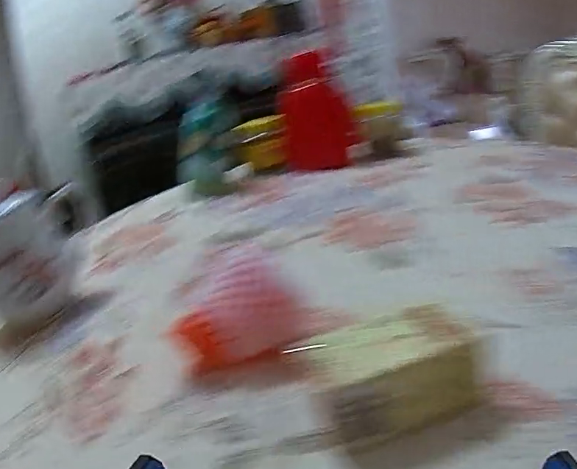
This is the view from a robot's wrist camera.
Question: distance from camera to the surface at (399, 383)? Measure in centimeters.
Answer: 21.8 cm

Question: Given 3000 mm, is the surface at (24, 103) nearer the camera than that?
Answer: Yep

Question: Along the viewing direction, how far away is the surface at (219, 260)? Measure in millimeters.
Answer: 536 mm

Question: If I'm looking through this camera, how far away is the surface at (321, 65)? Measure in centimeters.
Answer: 83.1 cm

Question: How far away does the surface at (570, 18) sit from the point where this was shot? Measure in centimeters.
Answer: 449.4 cm

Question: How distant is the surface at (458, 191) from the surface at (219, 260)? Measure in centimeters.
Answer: 35.5 cm

